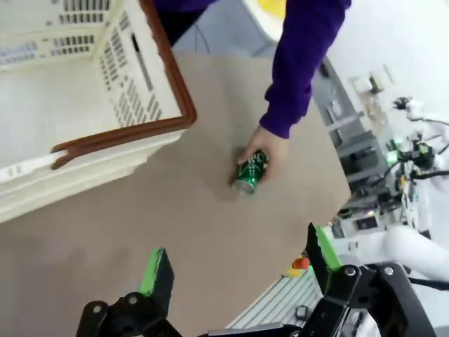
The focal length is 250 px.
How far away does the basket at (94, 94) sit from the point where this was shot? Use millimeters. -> 400
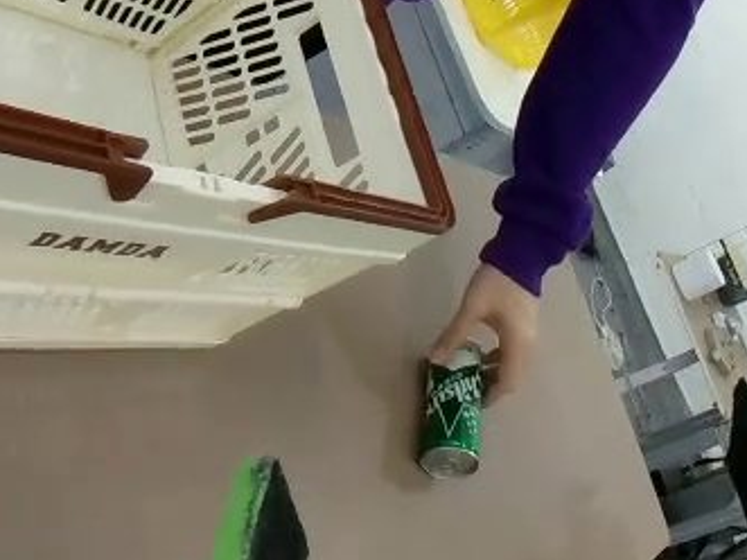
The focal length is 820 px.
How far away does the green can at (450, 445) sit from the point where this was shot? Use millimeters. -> 672
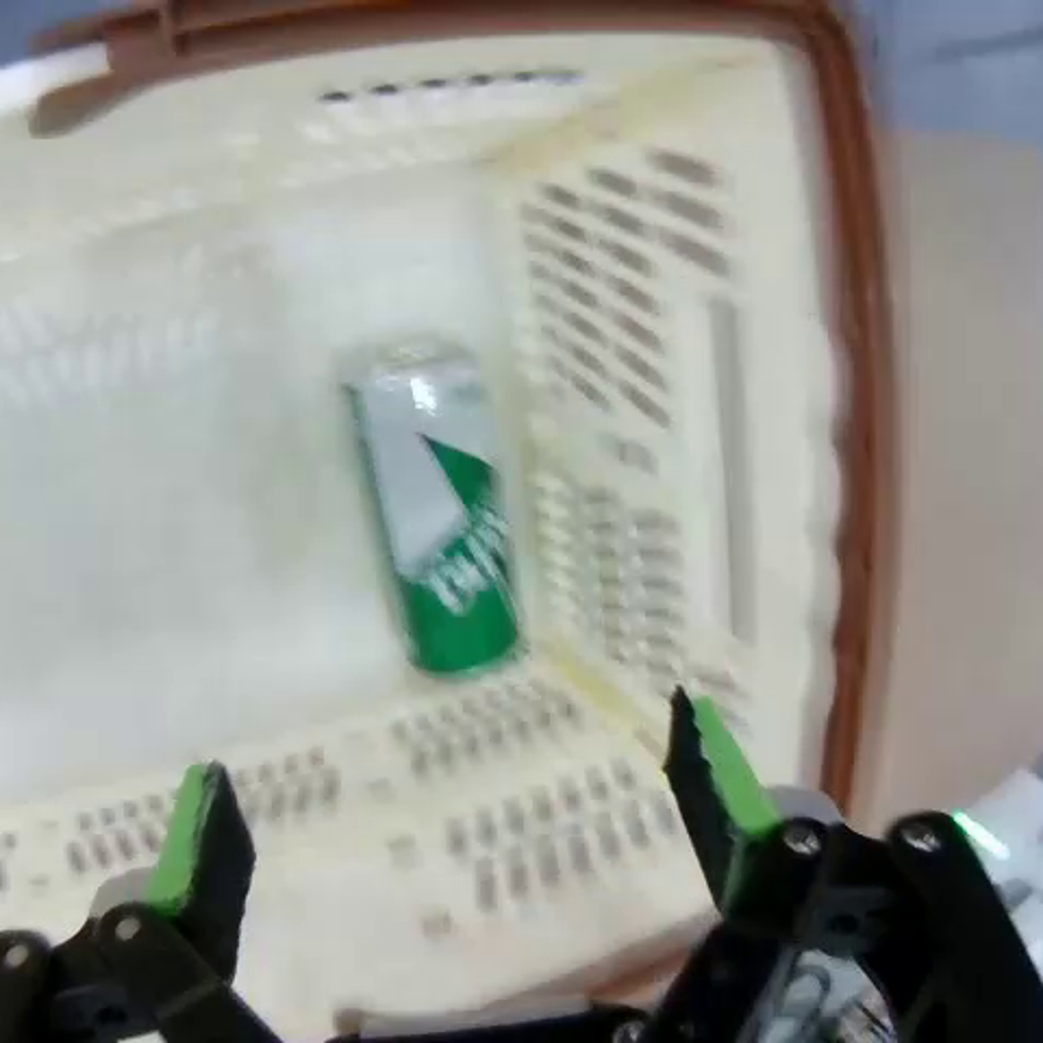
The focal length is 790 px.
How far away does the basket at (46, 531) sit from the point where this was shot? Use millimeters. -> 304
